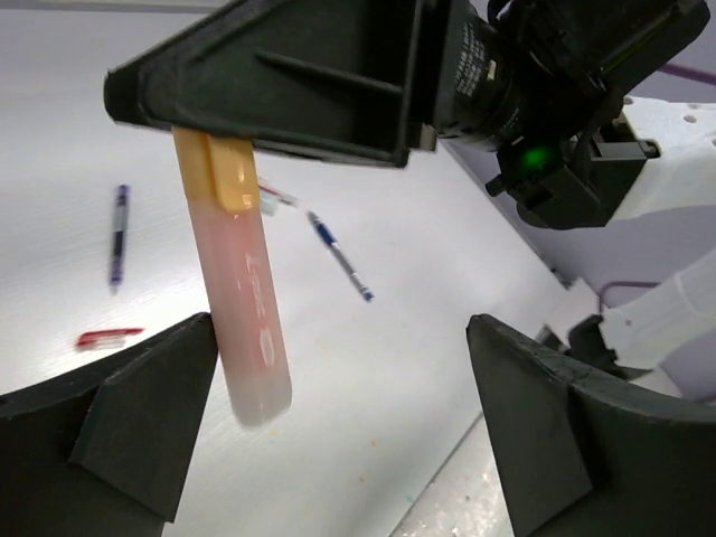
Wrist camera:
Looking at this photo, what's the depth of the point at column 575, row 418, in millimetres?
76
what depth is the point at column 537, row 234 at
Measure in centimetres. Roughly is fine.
84
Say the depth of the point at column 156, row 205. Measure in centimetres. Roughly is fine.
46
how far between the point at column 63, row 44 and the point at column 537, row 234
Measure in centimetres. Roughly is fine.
78
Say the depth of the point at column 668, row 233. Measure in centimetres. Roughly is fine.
70
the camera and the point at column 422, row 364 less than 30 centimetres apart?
No.
